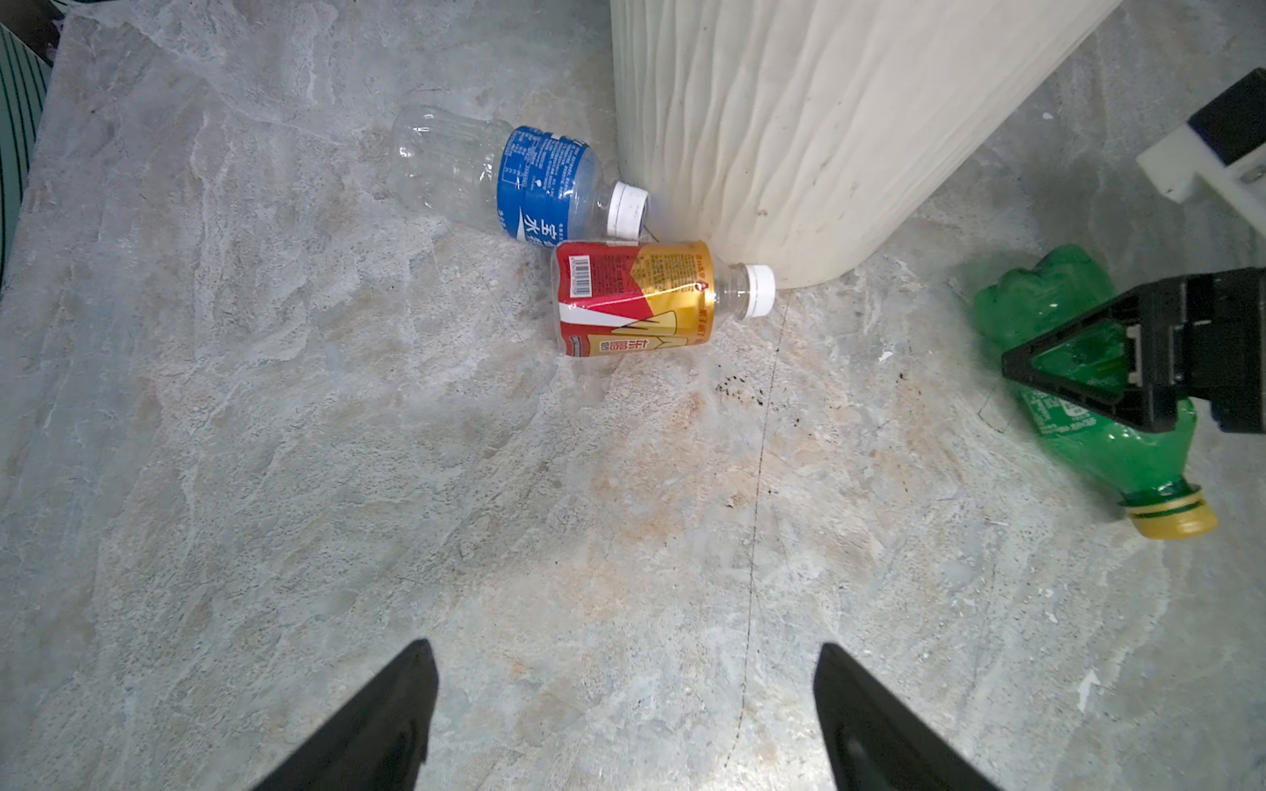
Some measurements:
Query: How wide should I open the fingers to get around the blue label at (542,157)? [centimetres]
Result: The breadth of the blue label at (542,157) is about 4.6cm.
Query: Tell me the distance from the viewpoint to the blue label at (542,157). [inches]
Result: The blue label at (542,157) has a depth from the camera of 10.3in.
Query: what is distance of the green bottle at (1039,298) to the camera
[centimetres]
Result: The green bottle at (1039,298) has a depth from the camera of 27.0cm.
